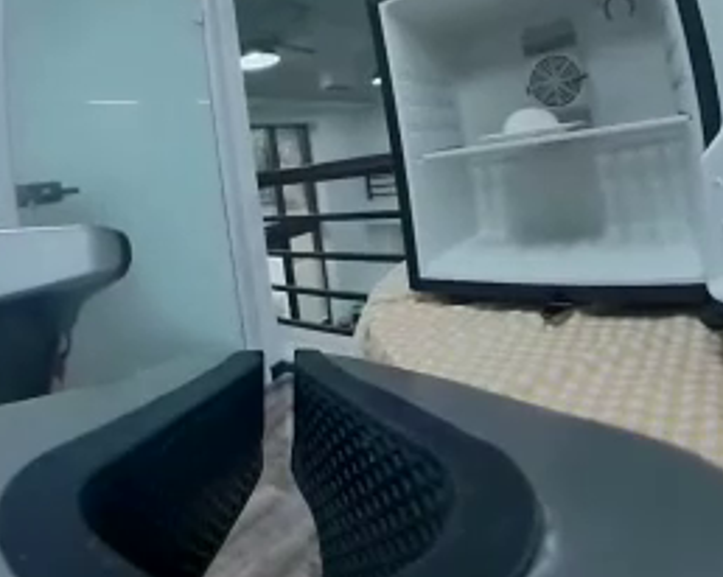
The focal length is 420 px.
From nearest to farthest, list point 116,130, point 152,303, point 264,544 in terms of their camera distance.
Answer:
point 264,544 → point 116,130 → point 152,303

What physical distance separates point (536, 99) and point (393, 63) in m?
0.257

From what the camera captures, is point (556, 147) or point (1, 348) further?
point (556, 147)

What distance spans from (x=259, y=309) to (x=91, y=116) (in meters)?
1.109

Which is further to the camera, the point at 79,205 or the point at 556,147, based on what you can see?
the point at 79,205

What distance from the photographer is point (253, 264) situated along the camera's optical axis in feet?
6.188

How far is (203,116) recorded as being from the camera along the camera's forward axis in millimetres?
1590

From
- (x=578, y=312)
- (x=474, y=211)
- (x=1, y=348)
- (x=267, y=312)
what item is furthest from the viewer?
(x=267, y=312)

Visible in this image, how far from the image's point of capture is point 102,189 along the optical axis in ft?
4.217

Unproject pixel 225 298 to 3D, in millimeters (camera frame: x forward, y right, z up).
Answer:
(1830, -584, -60)

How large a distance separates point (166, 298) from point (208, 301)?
0.682 ft

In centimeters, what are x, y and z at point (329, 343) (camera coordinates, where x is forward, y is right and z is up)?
(199.6, -14.2, -25.0)

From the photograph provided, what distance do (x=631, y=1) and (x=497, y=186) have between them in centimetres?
36.9

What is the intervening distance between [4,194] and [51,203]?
0.169m

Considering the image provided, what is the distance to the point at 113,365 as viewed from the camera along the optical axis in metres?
1.431

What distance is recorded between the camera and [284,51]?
3.364 m

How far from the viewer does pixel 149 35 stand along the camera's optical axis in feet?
4.292

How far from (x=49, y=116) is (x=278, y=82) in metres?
2.649

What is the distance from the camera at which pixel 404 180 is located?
60.5 centimetres

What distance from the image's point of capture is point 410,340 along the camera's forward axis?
22.12 inches

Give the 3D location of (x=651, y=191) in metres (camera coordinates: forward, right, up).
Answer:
(0.598, 0.444, 0.118)

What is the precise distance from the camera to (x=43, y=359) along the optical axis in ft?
0.584

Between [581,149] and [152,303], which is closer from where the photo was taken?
[581,149]
